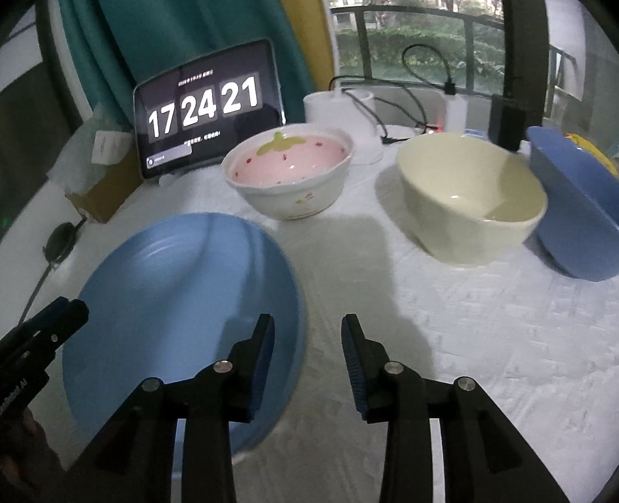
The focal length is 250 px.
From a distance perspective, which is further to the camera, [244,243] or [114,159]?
[114,159]

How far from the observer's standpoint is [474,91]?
1.209m

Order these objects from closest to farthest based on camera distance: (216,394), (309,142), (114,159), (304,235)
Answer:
(216,394) → (304,235) → (309,142) → (114,159)

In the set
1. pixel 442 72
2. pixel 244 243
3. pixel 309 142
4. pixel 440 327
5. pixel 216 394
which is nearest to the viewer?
pixel 216 394

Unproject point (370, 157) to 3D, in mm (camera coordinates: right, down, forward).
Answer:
(73, -114, 278)

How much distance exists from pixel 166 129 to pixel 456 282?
0.415 metres

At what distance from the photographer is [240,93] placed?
0.285 m

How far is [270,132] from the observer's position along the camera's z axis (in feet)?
0.798

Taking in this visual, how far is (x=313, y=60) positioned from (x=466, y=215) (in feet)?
1.008

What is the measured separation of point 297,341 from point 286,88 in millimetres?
352

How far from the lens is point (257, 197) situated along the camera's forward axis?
0.183 m

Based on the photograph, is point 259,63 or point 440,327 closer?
point 440,327

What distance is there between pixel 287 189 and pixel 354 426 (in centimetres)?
15.8

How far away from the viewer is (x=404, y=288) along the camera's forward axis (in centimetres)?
16.2

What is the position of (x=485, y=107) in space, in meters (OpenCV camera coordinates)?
(1.196, -0.983, 1.140)

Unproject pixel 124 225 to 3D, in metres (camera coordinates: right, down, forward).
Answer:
(-0.268, -0.039, 0.284)

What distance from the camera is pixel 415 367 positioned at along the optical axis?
0.411ft

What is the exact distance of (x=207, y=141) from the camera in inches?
12.16

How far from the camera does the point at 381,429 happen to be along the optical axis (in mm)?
105

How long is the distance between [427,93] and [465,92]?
0.317 meters

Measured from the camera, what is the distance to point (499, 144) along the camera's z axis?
22.2 cm

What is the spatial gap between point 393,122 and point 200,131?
298 millimetres

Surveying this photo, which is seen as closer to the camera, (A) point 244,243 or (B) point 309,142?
(A) point 244,243
